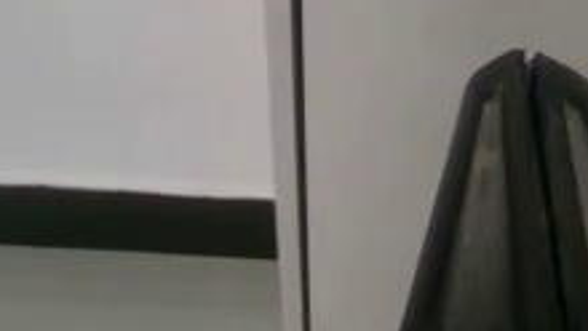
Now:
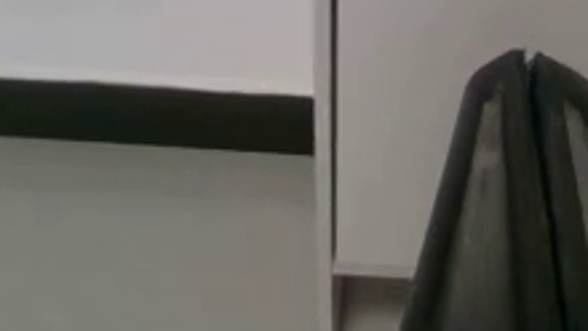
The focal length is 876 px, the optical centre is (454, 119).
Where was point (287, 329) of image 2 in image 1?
out of view
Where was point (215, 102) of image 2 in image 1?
[180, 209]
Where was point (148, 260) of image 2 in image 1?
out of view
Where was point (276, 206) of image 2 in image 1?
out of view
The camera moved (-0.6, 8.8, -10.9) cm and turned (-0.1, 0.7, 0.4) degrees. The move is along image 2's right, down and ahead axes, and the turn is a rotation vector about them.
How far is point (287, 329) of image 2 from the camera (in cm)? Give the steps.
In image 1: out of view, so can't triangulate
Depth by eye: about 71.1 cm
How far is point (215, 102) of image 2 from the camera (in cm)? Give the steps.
In image 1: (180, 209)
Lens distortion: small
Without the rotation = (180, 209) rotated by (0.1, -0.7, -0.4) degrees = (169, 210)
Disparity in y = 210 - 102 = 108 px
Pixels from centre = 210 - 119 = 91 px
Depth = (focal length * move down - pixels from centre * move ahead) / disparity = (876 * 8.8 - 91 * (-10.9)) / 108 = (7708.8 - (-991.9)) / 108 = 8700.7 / 108 = 80.6 cm
